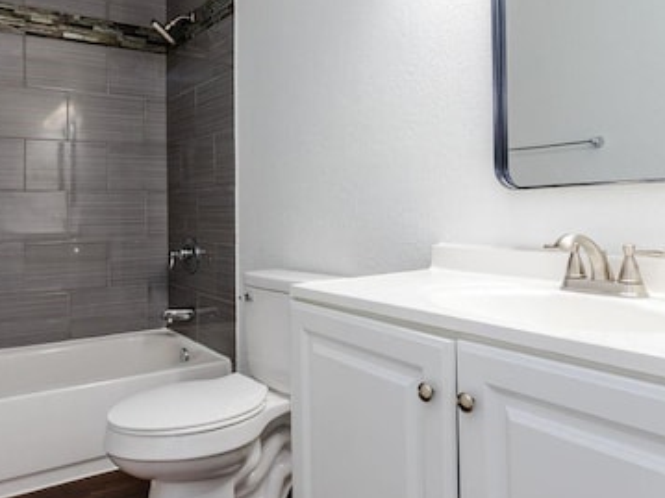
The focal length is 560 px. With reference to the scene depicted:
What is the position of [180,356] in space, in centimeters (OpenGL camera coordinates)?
(-77, -53, -279)

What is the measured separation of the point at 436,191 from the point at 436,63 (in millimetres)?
351

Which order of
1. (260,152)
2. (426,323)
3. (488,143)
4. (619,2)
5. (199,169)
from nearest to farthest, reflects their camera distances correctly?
1. (426,323)
2. (619,2)
3. (488,143)
4. (260,152)
5. (199,169)

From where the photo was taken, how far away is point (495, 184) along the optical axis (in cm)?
142

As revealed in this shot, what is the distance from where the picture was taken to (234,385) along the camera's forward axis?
1.82 metres

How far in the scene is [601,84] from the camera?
125cm

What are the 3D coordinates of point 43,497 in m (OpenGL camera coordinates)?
(-1.03, -0.88, -1.97)

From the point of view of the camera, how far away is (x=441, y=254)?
4.90 feet

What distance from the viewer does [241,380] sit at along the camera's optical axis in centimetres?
188

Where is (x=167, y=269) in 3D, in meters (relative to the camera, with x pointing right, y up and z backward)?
(-0.92, -0.11, -3.03)

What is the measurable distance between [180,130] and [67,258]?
871mm

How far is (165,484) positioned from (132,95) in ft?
6.78

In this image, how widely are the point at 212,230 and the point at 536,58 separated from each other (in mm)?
1698

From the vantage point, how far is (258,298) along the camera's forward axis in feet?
6.59

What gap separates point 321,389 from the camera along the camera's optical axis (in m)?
1.20

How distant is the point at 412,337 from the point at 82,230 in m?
2.27

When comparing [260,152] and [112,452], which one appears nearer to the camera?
[112,452]

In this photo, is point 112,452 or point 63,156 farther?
point 63,156

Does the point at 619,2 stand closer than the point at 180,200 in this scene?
Yes

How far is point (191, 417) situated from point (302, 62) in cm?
128

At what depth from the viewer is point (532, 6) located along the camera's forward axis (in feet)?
4.36

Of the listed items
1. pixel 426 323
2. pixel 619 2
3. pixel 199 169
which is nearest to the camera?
pixel 426 323

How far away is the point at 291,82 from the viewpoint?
2.09 metres
